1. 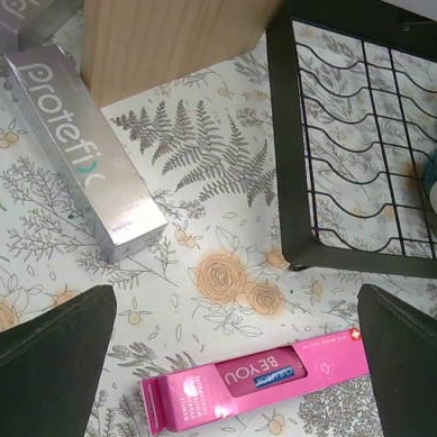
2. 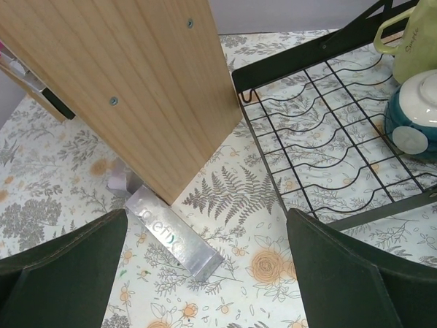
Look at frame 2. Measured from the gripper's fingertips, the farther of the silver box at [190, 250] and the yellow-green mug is the yellow-green mug.
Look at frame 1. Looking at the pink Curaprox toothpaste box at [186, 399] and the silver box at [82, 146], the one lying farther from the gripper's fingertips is the silver box.
